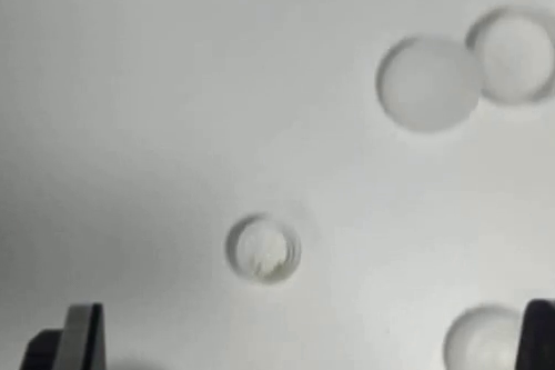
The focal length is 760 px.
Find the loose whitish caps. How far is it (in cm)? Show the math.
Pixel: (427, 83)
Edge pixels: (378, 96), (481, 70)
Size in the image = √((481 − 378)² + (96 − 70)²) = 106 px
True size ≈ 4.5 cm
Depth = focal length × true size ÷ size in the image = 760 × 4.5 ÷ 106 = 32.3 cm
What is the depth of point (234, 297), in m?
0.325
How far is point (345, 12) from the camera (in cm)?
32.3
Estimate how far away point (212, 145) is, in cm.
32.4
